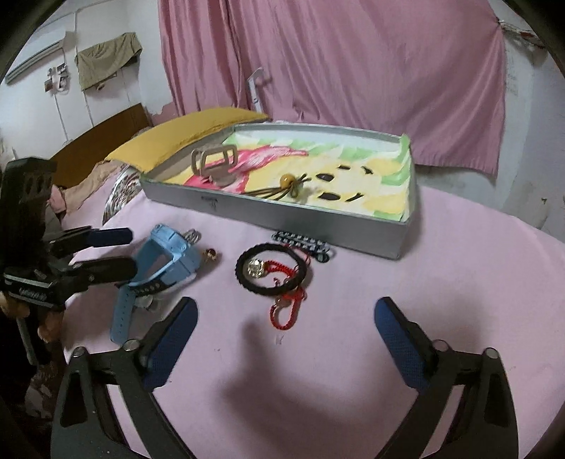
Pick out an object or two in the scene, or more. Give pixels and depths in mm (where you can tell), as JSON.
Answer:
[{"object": "grey tray", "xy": [268, 215], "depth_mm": 189}, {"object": "pink curtain", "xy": [335, 71], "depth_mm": 926}, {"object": "beige clip", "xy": [213, 164]}, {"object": "yellow pillow", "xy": [186, 136], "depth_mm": 588}, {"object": "blue watch", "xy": [165, 259]}, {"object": "beaded cord", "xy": [288, 185]}]

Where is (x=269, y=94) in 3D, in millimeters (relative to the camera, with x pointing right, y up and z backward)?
(-98, 964, -1222)

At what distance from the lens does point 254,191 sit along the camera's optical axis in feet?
0.81

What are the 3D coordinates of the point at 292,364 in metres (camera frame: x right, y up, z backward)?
(0.005, -0.078, -0.118)

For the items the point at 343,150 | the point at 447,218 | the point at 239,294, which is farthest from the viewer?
the point at 343,150

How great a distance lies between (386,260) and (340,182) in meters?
0.12

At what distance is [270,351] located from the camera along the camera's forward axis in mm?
126

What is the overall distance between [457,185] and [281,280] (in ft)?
4.64

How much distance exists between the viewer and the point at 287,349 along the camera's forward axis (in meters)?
0.13

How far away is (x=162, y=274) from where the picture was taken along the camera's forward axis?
149mm

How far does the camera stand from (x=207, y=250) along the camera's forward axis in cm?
18.6

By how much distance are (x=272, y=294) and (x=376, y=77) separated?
1229mm

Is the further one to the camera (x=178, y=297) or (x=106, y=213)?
(x=106, y=213)

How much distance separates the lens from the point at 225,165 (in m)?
0.29

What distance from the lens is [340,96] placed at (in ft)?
3.40

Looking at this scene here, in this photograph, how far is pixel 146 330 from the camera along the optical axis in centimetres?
14.0

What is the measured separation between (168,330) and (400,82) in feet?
4.20

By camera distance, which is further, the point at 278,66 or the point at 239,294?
the point at 278,66
